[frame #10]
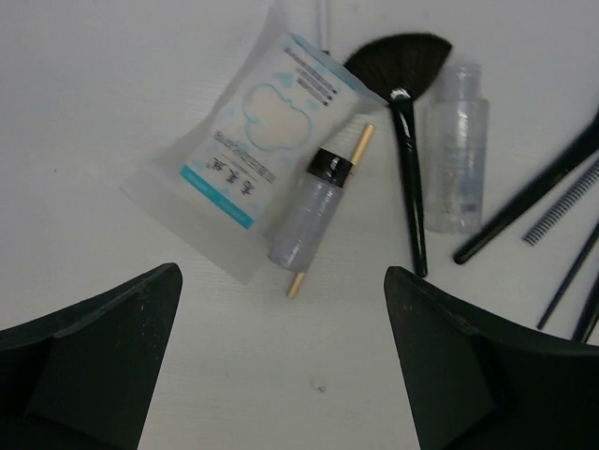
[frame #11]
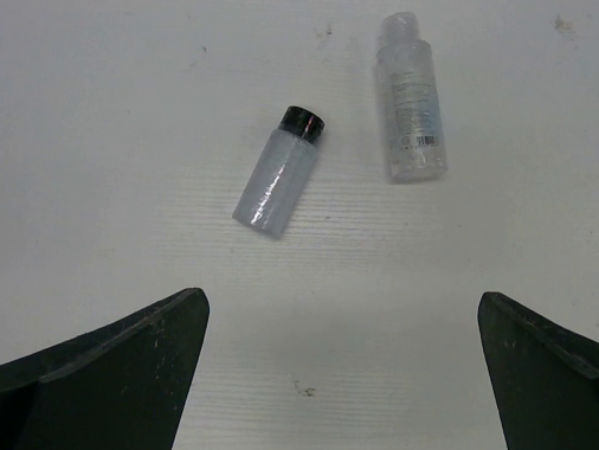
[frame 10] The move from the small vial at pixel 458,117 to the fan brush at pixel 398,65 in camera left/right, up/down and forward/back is 3.8 cm to the left, 4.1 cm up and 1.2 cm forward.
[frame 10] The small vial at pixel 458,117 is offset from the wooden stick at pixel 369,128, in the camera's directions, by 5.6 cm to the right, 0.0 cm up and 2.9 cm back.
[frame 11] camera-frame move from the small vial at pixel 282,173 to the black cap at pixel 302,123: 1.3 cm to the right, 3.5 cm up and 0.4 cm forward
